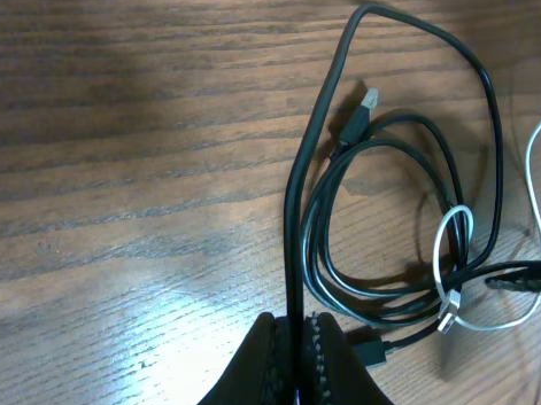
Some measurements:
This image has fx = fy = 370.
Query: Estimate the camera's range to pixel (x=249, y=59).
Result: 17.0 centimetres
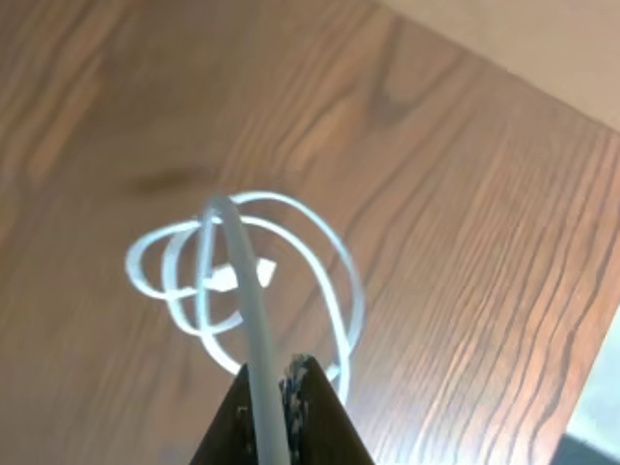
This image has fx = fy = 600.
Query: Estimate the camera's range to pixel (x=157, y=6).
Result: 48.0 centimetres
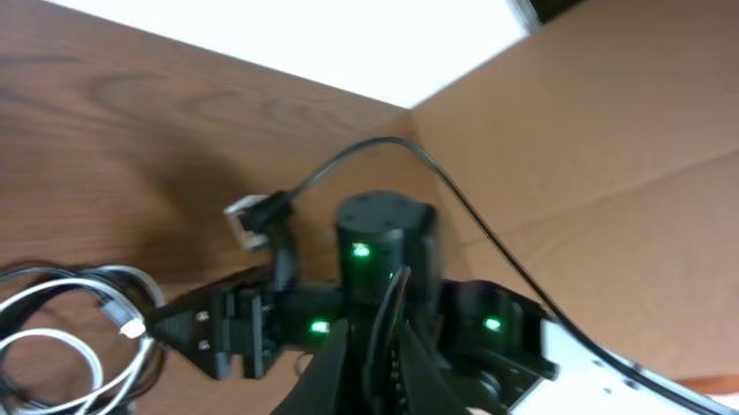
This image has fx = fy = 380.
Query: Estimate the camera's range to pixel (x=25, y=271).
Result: 29.9 centimetres
